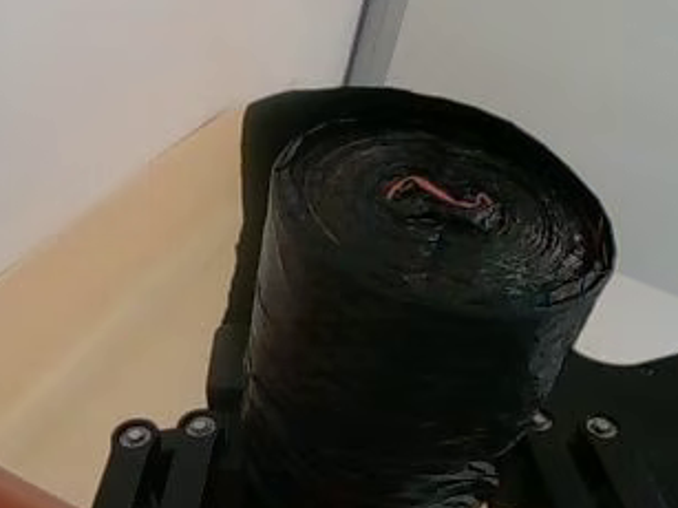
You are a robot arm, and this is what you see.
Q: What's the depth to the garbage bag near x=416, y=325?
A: about 4.5 inches
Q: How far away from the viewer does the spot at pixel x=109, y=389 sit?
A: about 18.6 inches
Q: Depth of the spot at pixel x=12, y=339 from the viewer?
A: about 15.6 inches
